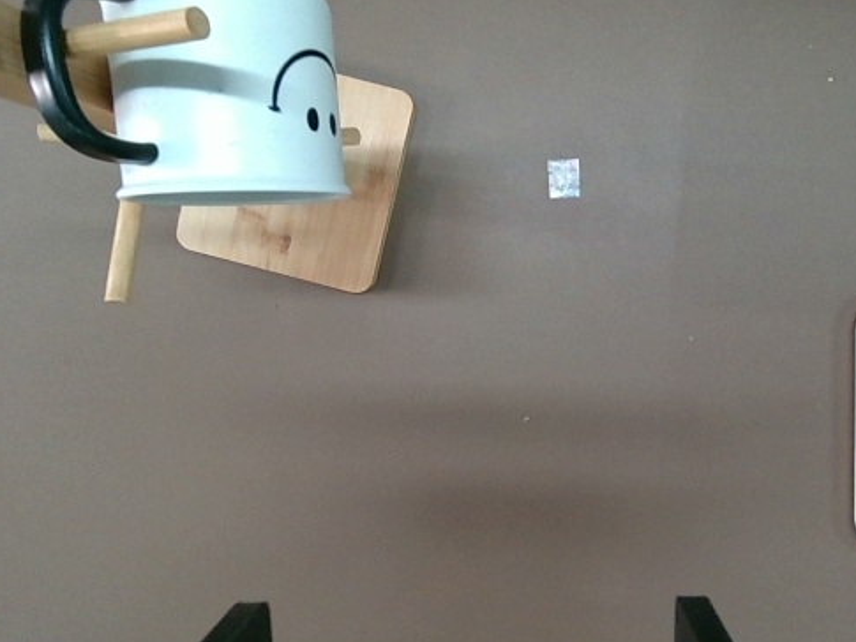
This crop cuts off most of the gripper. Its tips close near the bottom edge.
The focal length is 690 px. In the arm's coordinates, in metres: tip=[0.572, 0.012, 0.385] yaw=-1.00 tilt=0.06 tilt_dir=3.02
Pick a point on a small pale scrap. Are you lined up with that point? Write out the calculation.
Small pale scrap: pixel (563, 179)
Where the gripper would land: (528, 367)
Offset right in the picture ≈ 0.031 m
Offset up in the picture ≈ 0.148 m
Picture right, in the arm's axes = (cos(yaw), sin(yaw)) = (cos(-1.00), sin(-1.00)) = (0.540, -0.841)
Picture up, in the arm's axes = (-sin(yaw), cos(yaw)) = (0.841, 0.540)
Move = offset right * picture right + offset up * picture up = 0.031 * (0.540, -0.841) + 0.148 * (0.841, 0.540) = (0.141, 0.054) m
Target = tip + move = (0.572, 0.012) + (0.141, 0.054) = (0.713, 0.066) m
Distance to move = sqrt(0.141^2 + 0.054^2) = 0.151 m
Lined up (within 0.02 m)? 0.151 >= 0.02, so no
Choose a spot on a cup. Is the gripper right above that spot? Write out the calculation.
Cup: pixel (217, 78)
Where the gripper would land: (528, 367)
Offset right in the picture ≈ -0.104 m
Offset up in the picture ≈ 0.155 m
Picture right, in the arm's axes = (cos(yaw), sin(yaw)) = (cos(-1.00), sin(-1.00)) = (0.540, -0.841)
Picture up, in the arm's axes = (-sin(yaw), cos(yaw)) = (0.841, 0.540)
Move = offset right * picture right + offset up * picture up = -0.104 * (0.540, -0.841) + 0.155 * (0.841, 0.540) = (0.074, 0.171) m
Target = tip + move = (0.572, 0.012) + (0.074, 0.171) = (0.646, 0.183) m
Distance to move = sqrt(0.074^2 + 0.171^2) = 0.186 m
Lined up (within 0.02 m)? 0.186 >= 0.02, so no
